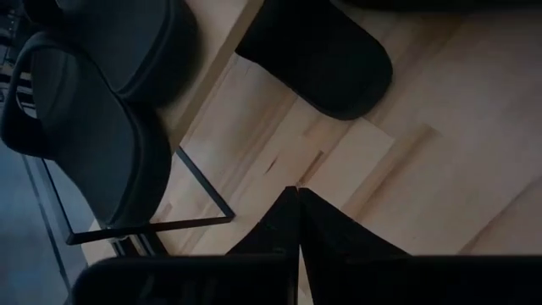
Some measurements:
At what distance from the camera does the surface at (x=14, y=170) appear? 277 cm
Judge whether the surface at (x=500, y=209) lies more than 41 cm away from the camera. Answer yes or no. no
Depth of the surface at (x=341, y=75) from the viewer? 25 cm
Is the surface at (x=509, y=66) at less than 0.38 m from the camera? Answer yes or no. yes
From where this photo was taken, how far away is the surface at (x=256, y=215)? 32 cm
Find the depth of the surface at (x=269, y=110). 32 cm
